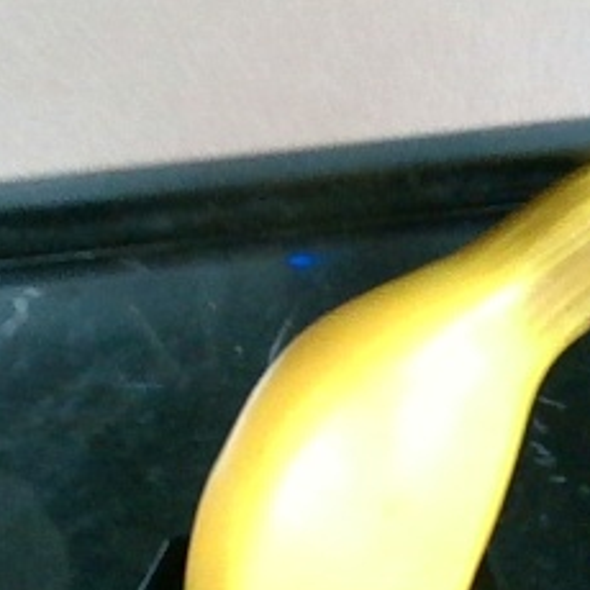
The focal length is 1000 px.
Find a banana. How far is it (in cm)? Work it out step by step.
Location: (386, 504)
Edge pixels: (235, 426), (490, 535)
Size in pixels = sqrt((490 - 235)^2 + (535 - 426)^2) = 277 px
Physical size: about 3.6 cm
Distance from the camera = focal length * physical size / size in pixels = 1000 * 3.6 / 277 = 13.0 cm
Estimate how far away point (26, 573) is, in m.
0.213
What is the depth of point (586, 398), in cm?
21.8
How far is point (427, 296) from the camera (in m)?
0.131
